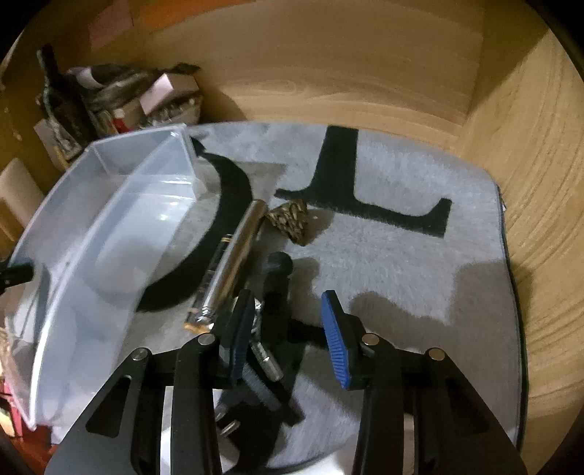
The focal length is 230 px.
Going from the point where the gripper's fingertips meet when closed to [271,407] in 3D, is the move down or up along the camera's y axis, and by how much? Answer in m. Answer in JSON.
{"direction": "down", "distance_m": 0.061}

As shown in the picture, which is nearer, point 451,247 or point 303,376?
point 303,376

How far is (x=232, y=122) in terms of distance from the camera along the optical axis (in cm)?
29.4

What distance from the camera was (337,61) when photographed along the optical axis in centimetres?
23.0

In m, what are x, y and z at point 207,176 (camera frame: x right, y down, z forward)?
(-0.087, -0.073, 0.231)

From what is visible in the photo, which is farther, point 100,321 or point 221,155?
point 221,155

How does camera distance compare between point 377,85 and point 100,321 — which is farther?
point 377,85

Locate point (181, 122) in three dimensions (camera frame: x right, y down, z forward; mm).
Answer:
(-157, -181, 278)

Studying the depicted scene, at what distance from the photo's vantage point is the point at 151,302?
150mm

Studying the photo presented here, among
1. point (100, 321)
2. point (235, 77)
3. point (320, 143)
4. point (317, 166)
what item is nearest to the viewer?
point (100, 321)

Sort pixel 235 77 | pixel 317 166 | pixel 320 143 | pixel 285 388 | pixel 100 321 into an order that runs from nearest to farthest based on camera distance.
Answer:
pixel 285 388, pixel 100 321, pixel 317 166, pixel 320 143, pixel 235 77

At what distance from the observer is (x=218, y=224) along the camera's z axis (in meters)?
0.191

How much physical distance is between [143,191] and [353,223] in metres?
0.234

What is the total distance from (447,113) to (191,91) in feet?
1.322

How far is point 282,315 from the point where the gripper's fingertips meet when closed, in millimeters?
14

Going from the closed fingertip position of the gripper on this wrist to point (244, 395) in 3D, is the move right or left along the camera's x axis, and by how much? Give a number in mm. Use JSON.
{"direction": "left", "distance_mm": 27}

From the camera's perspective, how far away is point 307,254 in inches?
6.66

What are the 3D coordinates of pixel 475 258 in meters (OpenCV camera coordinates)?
(0.170, 0.014, 0.150)

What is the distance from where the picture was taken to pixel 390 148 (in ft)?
0.749

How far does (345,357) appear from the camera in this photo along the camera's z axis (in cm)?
7.2

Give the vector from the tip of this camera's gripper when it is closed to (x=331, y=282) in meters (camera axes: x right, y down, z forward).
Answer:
(0.031, -0.008, 0.025)

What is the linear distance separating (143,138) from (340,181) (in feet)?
0.656

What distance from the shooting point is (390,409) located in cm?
4.5

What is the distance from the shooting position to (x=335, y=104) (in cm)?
28.7

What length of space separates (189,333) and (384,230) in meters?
0.172

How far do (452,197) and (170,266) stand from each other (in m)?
0.279

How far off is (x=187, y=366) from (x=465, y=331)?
0.178 metres
